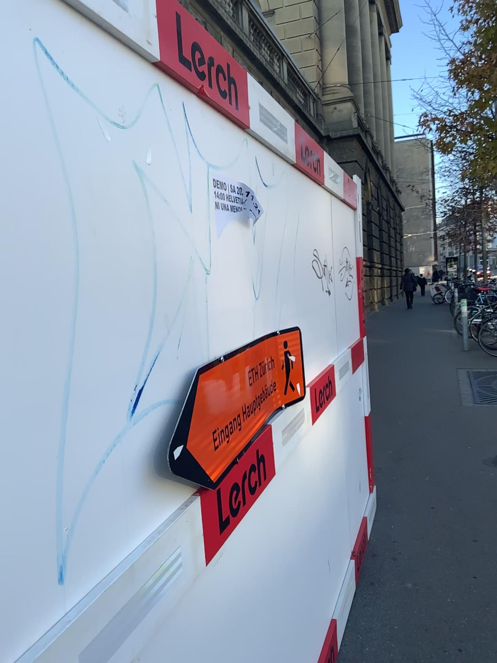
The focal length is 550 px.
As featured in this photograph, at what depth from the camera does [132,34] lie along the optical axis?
92 cm

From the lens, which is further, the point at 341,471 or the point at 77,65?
the point at 341,471

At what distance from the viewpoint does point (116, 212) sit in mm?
884

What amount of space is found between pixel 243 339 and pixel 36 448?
81 cm

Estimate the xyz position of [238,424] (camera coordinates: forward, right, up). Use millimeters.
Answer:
(1323, -22, -241)

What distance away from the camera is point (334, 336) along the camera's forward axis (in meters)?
2.56

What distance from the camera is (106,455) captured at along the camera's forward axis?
83 cm

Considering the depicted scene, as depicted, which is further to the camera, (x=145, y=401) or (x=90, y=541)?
(x=145, y=401)

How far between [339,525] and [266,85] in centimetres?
184

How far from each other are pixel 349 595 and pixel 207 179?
2.16m

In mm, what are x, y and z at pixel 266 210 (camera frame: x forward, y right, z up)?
(1636, 57, 339)

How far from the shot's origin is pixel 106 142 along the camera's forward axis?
0.87 m

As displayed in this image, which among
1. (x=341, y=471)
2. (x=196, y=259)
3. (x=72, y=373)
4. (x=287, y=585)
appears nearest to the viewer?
(x=72, y=373)

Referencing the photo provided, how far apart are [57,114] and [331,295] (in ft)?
6.25

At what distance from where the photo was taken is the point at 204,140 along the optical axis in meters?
1.23

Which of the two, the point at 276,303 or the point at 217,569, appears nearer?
the point at 217,569

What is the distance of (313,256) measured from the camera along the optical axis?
2.18m

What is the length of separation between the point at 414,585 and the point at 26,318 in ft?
8.55

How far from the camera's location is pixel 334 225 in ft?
8.59

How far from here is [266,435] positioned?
1.52 metres

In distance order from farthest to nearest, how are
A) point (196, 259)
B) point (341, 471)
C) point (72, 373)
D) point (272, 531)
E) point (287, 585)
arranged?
point (341, 471)
point (287, 585)
point (272, 531)
point (196, 259)
point (72, 373)

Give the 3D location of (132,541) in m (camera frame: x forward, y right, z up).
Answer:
(0.89, -0.19, -0.35)

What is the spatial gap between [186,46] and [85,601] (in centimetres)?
101
